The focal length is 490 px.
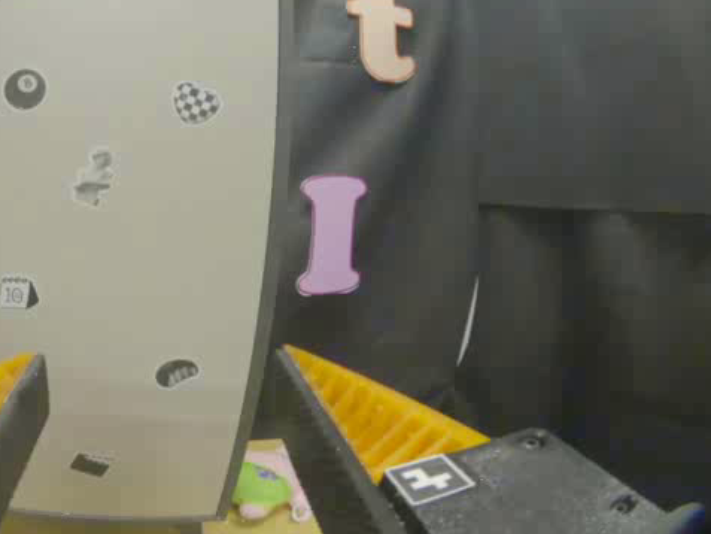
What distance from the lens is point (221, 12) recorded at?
0.417 meters

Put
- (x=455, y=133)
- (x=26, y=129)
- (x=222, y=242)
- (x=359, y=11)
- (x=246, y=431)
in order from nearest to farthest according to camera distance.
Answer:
(x=26, y=129) → (x=222, y=242) → (x=246, y=431) → (x=359, y=11) → (x=455, y=133)

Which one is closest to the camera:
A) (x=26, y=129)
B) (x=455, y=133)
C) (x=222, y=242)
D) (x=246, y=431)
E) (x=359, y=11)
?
(x=26, y=129)

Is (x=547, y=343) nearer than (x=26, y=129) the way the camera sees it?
No

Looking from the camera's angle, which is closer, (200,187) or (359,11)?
(200,187)

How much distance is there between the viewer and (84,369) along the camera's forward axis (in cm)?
43.7

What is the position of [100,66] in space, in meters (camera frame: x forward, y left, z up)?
(0.374, 0.229, 0.216)

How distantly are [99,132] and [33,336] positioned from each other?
246mm

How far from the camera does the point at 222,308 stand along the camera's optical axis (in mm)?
486

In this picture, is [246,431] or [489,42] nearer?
[246,431]

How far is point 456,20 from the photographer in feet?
3.979

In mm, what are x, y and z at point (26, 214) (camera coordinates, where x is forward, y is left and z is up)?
(373, 300, 49)

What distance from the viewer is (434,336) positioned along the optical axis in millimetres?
1323

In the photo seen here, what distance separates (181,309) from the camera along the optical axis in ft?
1.531

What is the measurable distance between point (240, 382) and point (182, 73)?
0.378 meters

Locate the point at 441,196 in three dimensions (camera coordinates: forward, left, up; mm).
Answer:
(1248, -229, 194)

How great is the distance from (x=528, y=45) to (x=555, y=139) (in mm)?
287

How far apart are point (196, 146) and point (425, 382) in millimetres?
1107

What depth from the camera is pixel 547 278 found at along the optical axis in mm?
1139

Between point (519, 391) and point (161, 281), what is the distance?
102.5 cm

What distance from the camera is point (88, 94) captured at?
375 mm

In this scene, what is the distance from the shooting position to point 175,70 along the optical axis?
40.8 centimetres

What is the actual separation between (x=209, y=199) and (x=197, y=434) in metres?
0.311
